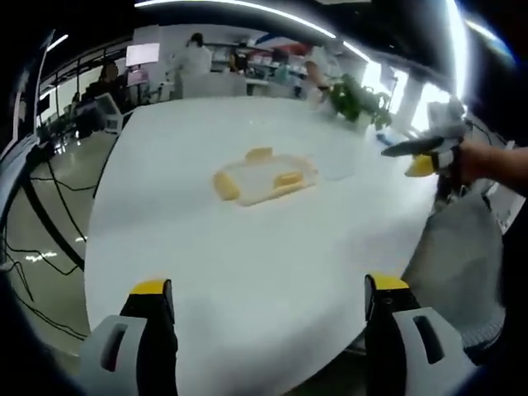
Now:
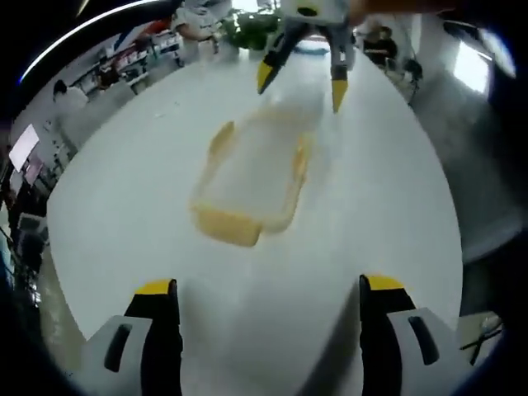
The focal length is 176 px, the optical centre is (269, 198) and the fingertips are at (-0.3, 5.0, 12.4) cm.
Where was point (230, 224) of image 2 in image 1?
[225, 185]
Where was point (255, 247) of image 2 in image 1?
[225, 200]
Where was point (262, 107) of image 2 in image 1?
[302, 156]
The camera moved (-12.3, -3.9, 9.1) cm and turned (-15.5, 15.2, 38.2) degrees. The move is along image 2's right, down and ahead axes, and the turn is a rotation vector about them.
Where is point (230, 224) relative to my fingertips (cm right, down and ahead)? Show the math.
Match in image 1: (225, 185)
Lens distortion: small
With the camera's turn undone = (225, 185) rotated by (15.5, -15.2, -38.2) degrees = (156, 186)
Shift in x = 156 − 230 = -74 px
Pixels from centre = 156 − 269 = -113 px
Depth = (focal length × move right − pixels from centre × move ahead) ÷ shift = (176 × (-12.3) − (-113) × 9.1) ÷ (-74) = (-2164.8 − (-1028.3)) ÷ (-74) = -1136.5 ÷ (-74) = 15.4 cm
Right of the camera = (x − centre x) × depth ÷ focal length = (230 − 269) × 15.4 ÷ 176 = -3.4 cm
Down from the camera = (y − centre y) × depth ÷ focal length = (224 − 198) × 15.4 ÷ 176 = 2.3 cm
From the fingertips = (right, down, depth) − fingertips = (-3.4, 2.3, 15.4) − (-0.3, 5.0, 12.4) = (-3.1, -2.7, 3.0) cm
Between the fingers? no
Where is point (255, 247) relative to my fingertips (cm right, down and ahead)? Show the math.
Match in image 1: (225, 200)
Lens distortion: small
With the camera's turn undone = (225, 200) rotated by (15.5, -15.2, -38.2) degrees = (169, 199)
Shift in x = 169 − 255 = -86 px
Pixels from centre = 169 − 269 = -100 px
Depth = (focal length × move right − pixels from centre × move ahead) ÷ shift = (176 × (-12.3) − (-100) × 9.1) ÷ (-86) = (-2164.8 − (-910)) ÷ (-86) = -1254.8 ÷ (-86) = 14.6 cm
Right of the camera ≈ -1.2 cm
Down from the camera ≈ 4.2 cm
From the fingertips = (right, down, depth) − fingertips = (-1.2, 4.2, 14.6) − (-0.3, 5.0, 12.4) = (-0.9, -0.8, 2.2) cm
Between the fingers? no
